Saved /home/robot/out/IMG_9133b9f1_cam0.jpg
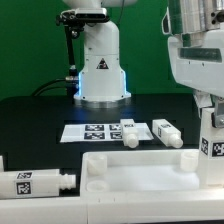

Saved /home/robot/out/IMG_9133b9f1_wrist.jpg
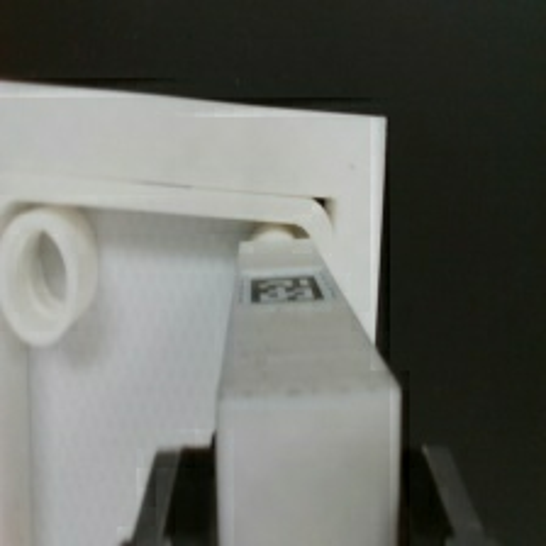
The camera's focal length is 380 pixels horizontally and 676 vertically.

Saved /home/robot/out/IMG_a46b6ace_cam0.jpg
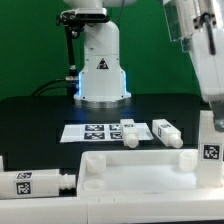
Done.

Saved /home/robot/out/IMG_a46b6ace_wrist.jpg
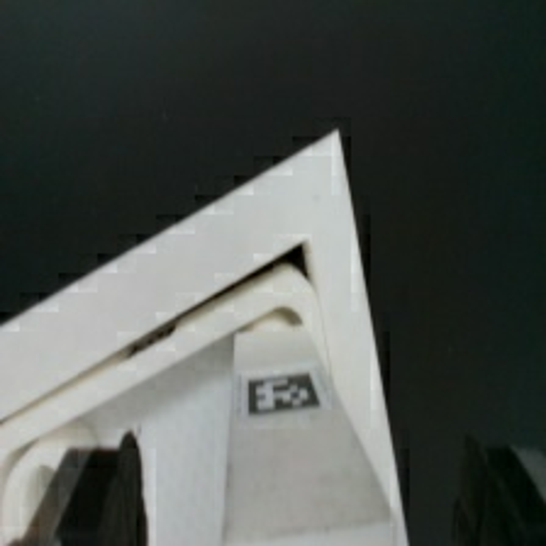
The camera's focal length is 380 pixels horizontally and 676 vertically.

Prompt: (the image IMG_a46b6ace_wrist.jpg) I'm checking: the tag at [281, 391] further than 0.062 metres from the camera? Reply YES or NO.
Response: YES.

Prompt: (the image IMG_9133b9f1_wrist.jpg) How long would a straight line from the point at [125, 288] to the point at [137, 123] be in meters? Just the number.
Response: 0.054

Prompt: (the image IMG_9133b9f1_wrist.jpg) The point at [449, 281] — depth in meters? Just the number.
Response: 0.202

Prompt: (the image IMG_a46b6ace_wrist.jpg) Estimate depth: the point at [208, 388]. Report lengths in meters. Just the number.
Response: 0.190

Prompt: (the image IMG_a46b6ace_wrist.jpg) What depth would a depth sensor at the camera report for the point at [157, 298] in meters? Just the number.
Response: 0.161

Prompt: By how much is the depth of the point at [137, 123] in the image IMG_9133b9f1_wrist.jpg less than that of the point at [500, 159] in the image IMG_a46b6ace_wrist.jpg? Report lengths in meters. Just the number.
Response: 0.038

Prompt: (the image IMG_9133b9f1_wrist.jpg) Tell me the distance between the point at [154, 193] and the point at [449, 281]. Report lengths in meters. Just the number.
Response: 0.149

